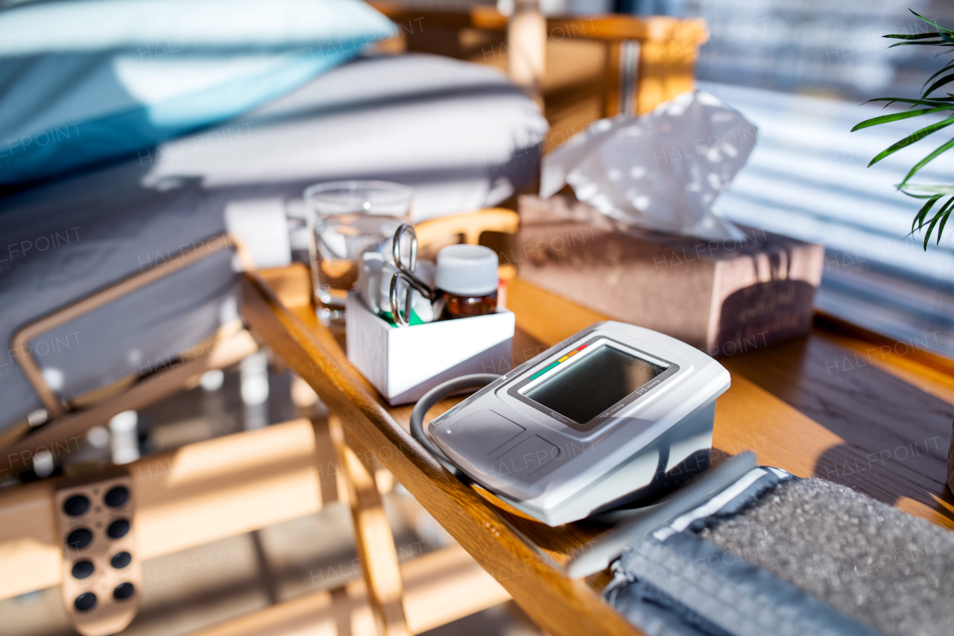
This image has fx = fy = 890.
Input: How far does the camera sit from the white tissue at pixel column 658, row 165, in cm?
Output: 65.4 centimetres.
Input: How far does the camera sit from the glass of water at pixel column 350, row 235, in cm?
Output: 64.4 centimetres.
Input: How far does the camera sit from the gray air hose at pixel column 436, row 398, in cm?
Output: 49.2 centimetres.
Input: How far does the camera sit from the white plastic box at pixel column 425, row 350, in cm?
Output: 51.2 centimetres.
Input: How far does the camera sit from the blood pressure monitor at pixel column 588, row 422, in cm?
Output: 41.5 centimetres.
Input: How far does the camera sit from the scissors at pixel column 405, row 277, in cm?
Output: 51.3 centimetres.
